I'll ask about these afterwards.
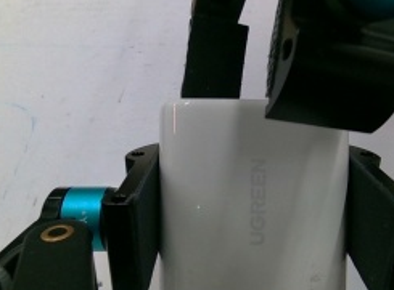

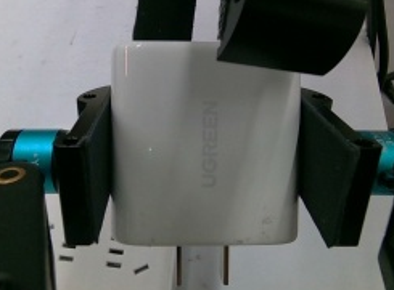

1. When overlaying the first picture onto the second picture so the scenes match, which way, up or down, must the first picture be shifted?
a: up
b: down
a
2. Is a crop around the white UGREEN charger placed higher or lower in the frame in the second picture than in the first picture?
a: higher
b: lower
a
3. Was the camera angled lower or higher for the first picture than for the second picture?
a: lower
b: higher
b
